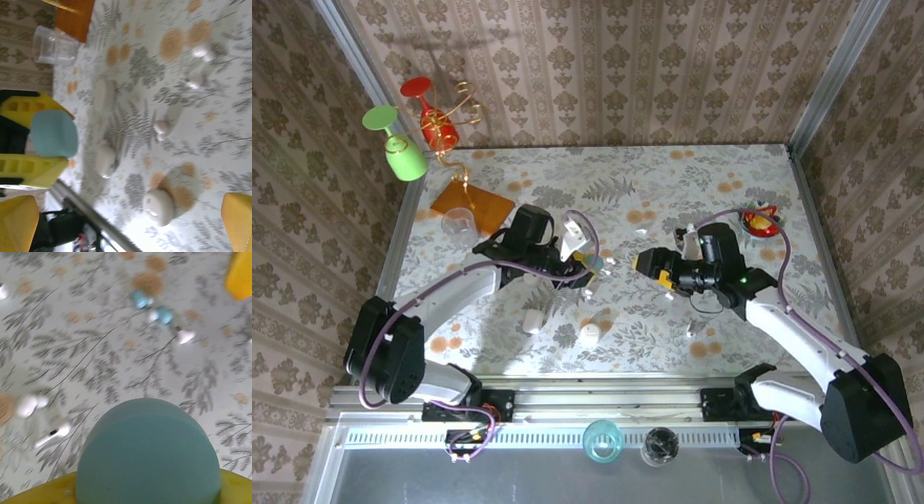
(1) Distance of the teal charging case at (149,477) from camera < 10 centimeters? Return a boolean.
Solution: True
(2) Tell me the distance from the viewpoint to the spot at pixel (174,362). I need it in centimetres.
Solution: 28.6 centimeters.
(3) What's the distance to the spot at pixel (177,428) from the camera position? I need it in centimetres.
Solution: 6.8 centimeters.
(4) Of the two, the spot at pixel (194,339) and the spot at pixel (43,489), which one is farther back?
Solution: The spot at pixel (194,339).
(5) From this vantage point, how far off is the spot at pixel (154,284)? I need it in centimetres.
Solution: 33.5 centimeters.
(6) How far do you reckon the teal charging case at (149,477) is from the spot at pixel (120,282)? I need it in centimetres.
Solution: 29.7 centimeters.
